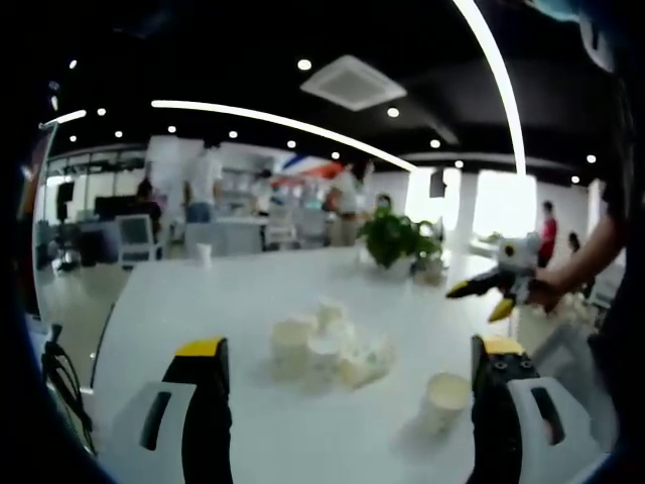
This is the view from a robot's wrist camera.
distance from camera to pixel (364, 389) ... 302 mm
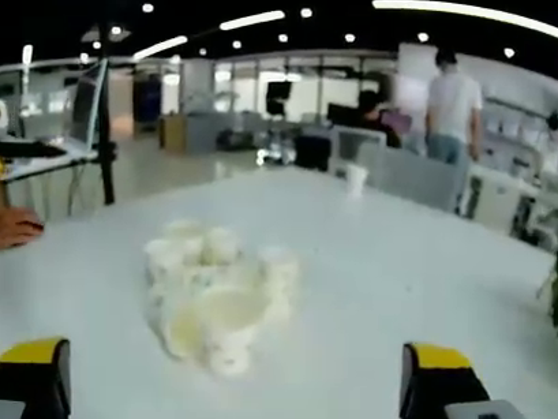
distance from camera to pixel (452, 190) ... 926 mm
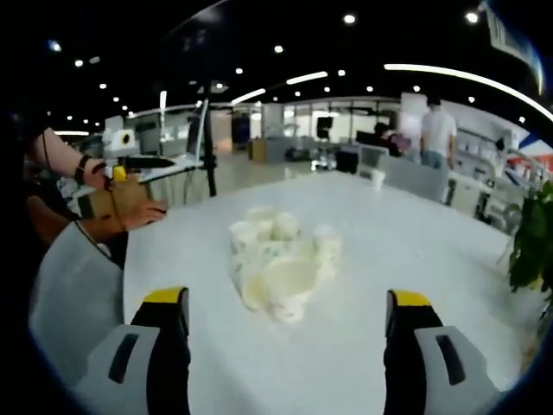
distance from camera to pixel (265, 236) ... 364 mm
